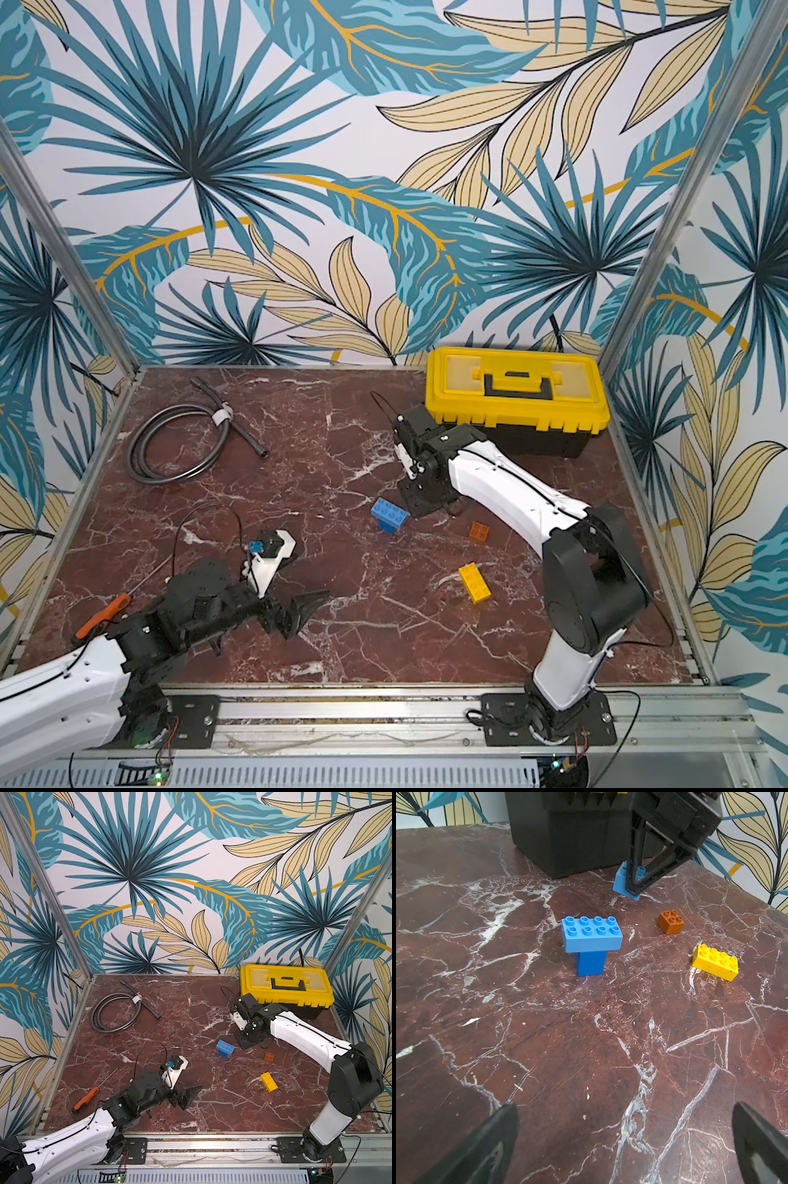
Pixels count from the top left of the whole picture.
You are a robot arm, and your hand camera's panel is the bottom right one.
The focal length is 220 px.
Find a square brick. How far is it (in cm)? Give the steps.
Pixel: (591, 961)
Edge pixels: (575, 964), (604, 962)
Size in the image = √((604 − 575)² + (964 − 962)²) = 29 px
Real size ≈ 3.6 cm
Depth = focal length × real size ÷ size in the image = 220 × 3.6 ÷ 29 = 27.3 cm
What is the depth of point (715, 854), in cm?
63.8
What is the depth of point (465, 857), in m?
0.377
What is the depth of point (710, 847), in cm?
63.7
